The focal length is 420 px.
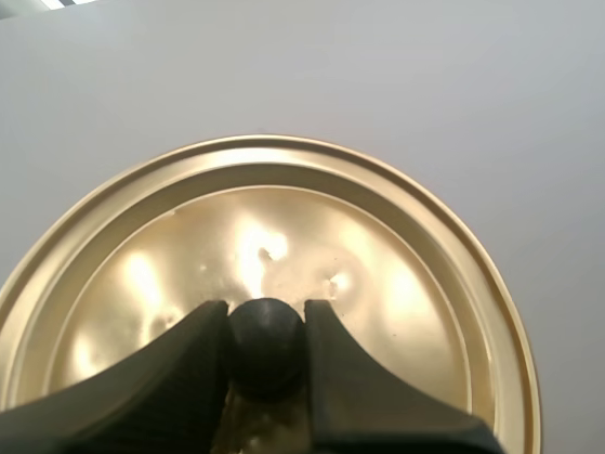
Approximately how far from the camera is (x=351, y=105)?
15.64 inches

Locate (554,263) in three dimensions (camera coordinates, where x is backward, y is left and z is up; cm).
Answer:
(-37.8, -23.1, -3.4)

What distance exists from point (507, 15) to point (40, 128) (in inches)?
18.61

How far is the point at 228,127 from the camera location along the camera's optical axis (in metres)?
0.397

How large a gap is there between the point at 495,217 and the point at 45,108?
44.1 cm

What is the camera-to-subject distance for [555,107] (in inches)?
15.30

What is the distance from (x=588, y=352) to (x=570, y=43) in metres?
0.298

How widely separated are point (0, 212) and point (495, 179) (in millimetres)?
450

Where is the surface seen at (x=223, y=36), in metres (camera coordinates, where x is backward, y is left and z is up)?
(-0.420, 0.080, 0.193)

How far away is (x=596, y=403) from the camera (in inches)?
15.20

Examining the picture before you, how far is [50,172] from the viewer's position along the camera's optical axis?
390 millimetres

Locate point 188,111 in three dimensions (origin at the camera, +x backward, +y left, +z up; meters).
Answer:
(-0.402, 0.109, 0.111)

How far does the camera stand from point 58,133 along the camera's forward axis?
400 millimetres

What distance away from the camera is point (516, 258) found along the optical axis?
38.0cm

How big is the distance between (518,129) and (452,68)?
86 millimetres

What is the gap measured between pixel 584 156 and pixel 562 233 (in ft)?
0.249

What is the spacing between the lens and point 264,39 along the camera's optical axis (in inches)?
16.40

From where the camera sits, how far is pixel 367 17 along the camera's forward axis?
16.39 inches
